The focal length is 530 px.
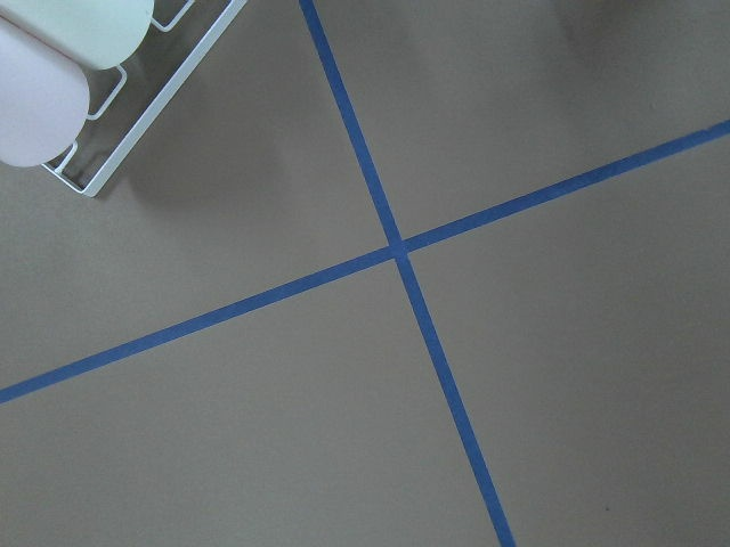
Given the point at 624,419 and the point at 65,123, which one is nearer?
the point at 65,123

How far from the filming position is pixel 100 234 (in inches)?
16.03

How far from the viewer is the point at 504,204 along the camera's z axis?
38.4cm

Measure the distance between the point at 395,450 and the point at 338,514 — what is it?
0.202ft

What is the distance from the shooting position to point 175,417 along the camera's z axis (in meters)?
0.394

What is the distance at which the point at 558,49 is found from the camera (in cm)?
38.8

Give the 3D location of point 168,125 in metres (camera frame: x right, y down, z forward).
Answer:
(-0.152, -0.116, 0.408)

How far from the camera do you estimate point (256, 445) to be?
389mm

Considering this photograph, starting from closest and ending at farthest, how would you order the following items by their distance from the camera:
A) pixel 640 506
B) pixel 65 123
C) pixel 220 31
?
pixel 65 123, pixel 640 506, pixel 220 31

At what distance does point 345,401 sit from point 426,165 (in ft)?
0.599

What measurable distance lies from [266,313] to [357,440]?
0.114 metres

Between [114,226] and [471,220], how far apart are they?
27.0cm

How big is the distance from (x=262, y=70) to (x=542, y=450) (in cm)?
34.7

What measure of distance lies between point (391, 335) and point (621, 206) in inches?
7.39

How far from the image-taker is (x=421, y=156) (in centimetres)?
39.1

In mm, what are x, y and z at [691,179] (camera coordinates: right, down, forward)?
(231, -69, 375)

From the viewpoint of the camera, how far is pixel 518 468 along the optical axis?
37.3 cm

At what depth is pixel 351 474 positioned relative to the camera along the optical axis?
15.03 inches

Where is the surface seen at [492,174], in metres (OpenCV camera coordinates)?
(0.092, -0.074, 0.386)

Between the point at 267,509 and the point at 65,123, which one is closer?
the point at 65,123

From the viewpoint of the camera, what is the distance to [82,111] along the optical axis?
320 millimetres

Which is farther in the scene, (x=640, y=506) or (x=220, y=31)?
(x=220, y=31)

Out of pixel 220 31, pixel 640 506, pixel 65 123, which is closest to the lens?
pixel 65 123
